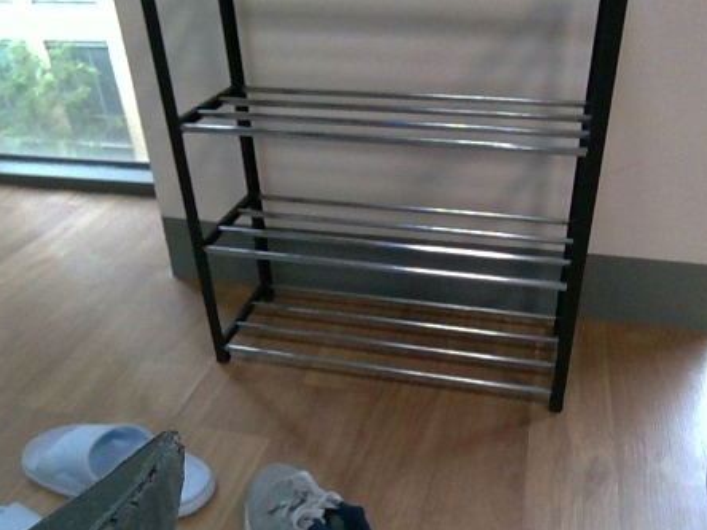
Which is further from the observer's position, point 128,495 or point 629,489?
point 629,489

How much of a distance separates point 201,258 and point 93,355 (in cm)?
26.1

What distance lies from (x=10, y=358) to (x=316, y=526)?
0.685m

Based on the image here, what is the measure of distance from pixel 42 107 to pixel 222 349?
1.185 m

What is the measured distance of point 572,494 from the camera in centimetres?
71.8

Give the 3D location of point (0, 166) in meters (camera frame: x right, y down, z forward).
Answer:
(-0.923, -0.256, 1.740)

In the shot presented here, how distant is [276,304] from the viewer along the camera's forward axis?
1.055 m

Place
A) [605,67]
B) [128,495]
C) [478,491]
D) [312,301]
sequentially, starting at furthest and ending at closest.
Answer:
1. [312,301]
2. [478,491]
3. [605,67]
4. [128,495]

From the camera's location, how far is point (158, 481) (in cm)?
8.8

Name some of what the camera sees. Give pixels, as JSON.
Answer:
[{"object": "pale wall", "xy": [395, 35]}]

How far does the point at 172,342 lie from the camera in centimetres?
103.0

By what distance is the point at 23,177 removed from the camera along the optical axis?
1667 millimetres

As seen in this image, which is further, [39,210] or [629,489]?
[39,210]

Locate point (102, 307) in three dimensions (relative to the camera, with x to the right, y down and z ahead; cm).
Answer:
(-43.9, 7.7, 113.8)

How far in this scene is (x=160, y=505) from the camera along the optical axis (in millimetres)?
88

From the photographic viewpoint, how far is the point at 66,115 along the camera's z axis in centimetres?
178.4

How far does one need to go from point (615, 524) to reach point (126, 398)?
670 millimetres

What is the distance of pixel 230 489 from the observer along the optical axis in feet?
2.477
